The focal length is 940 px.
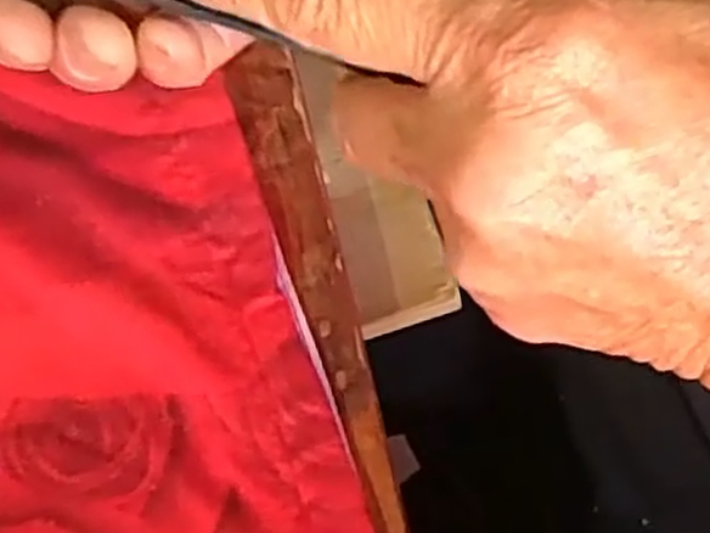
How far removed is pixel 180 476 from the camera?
281 millimetres

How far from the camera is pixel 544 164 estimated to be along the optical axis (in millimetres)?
160

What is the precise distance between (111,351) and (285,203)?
69 millimetres

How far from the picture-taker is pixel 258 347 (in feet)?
0.933

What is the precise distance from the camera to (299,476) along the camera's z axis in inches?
10.74

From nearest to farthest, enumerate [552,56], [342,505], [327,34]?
[552,56] < [327,34] < [342,505]

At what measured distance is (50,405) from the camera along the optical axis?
0.294 meters

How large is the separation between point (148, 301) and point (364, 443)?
80 mm

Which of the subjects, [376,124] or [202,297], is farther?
[202,297]

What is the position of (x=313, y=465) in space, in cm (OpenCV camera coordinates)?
(-1.2, 5.8, 27.3)

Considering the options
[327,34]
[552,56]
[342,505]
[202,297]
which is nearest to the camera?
[552,56]

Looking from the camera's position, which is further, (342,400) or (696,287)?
(342,400)

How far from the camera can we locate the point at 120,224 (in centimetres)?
30.6

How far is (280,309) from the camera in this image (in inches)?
11.36

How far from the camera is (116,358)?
29.4 centimetres

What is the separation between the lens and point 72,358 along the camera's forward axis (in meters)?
0.296

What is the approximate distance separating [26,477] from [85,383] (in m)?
0.032

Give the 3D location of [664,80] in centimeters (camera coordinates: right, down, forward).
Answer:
(5.2, -3.1, 15.7)

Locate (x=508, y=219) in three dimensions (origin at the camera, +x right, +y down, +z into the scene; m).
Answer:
(0.027, -0.008, 0.166)

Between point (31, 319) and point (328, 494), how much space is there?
10.7 centimetres

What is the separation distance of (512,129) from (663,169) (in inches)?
1.05
